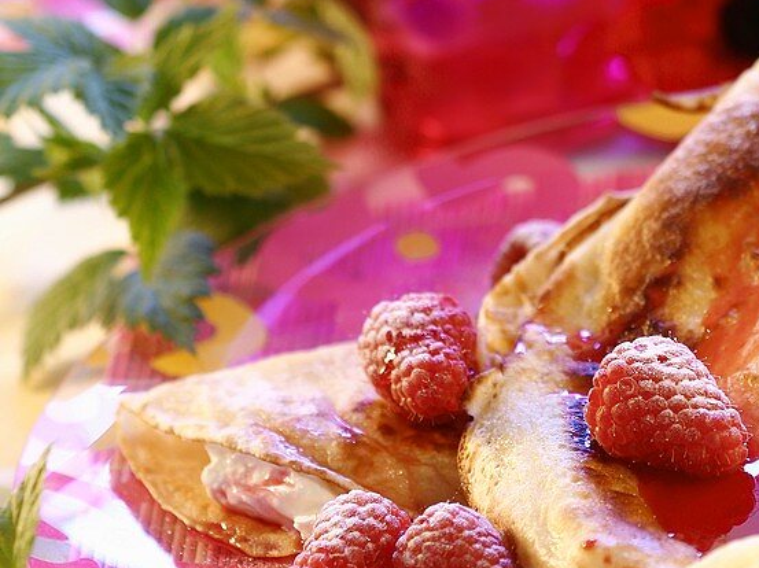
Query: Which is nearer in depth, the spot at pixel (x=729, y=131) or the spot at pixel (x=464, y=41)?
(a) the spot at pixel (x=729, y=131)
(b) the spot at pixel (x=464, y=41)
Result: a
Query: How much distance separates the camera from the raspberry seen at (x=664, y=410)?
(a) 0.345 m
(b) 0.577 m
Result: a
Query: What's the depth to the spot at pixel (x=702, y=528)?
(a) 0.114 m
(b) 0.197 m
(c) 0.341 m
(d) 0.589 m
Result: c
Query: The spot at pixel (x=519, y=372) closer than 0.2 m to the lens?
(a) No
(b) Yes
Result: a
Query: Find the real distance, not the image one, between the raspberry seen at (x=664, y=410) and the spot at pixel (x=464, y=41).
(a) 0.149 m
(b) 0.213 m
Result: a
